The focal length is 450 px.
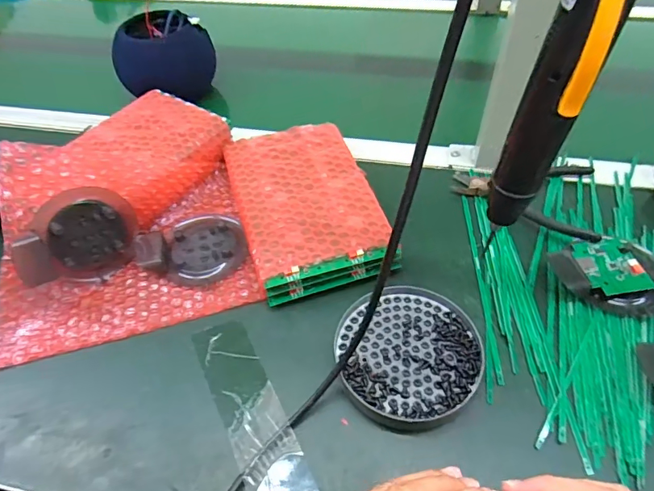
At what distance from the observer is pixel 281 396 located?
13.76 inches

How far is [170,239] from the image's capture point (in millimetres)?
459

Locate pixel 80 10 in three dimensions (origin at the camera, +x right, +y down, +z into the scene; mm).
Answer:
(-623, -591, 1134)

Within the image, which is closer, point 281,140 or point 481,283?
point 481,283

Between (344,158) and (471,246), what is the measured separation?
161mm

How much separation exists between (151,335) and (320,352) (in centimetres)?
15.0

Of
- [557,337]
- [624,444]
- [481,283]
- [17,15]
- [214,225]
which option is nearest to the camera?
[624,444]

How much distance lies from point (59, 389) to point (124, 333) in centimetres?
6.3

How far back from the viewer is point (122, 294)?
1.372 ft

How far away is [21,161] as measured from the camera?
382 mm

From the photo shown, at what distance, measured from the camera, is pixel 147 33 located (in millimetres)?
601

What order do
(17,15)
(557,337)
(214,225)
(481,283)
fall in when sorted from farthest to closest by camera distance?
1. (17,15)
2. (214,225)
3. (481,283)
4. (557,337)

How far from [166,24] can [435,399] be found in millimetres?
567

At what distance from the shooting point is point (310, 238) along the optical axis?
16.05 inches

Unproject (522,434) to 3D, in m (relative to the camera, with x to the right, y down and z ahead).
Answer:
(0.144, 0.138, 0.329)

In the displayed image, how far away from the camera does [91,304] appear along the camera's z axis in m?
0.42

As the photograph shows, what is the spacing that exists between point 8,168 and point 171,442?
263 mm

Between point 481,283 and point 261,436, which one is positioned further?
point 481,283

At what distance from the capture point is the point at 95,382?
365 millimetres

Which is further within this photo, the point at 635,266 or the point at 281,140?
the point at 281,140

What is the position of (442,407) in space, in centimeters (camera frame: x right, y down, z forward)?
(8.5, 11.9, 32.9)

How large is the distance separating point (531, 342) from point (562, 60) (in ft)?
0.75

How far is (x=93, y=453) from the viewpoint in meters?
0.33
